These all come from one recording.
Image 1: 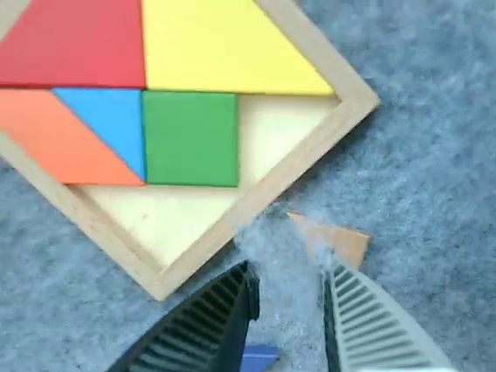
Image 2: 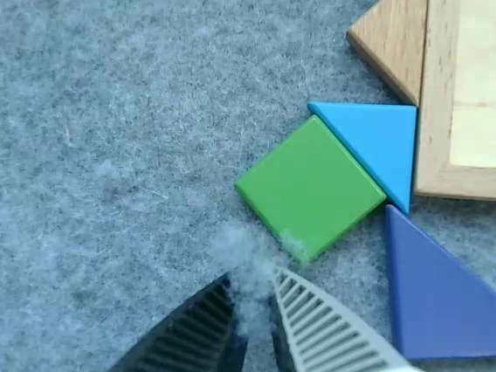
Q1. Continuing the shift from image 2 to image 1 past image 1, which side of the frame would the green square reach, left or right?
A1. Left

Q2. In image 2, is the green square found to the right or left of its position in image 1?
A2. Right

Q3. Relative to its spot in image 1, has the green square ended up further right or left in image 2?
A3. Right

